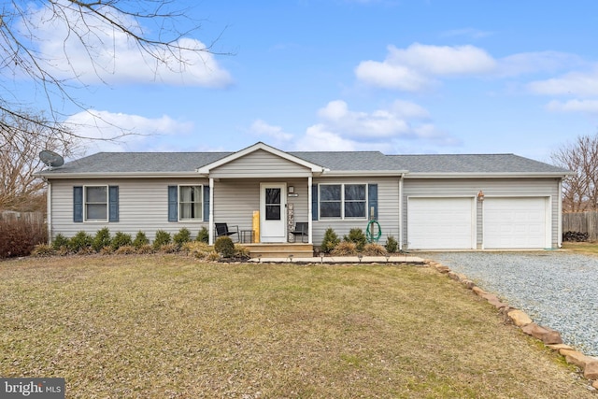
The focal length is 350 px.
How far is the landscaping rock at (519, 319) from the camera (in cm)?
494.1
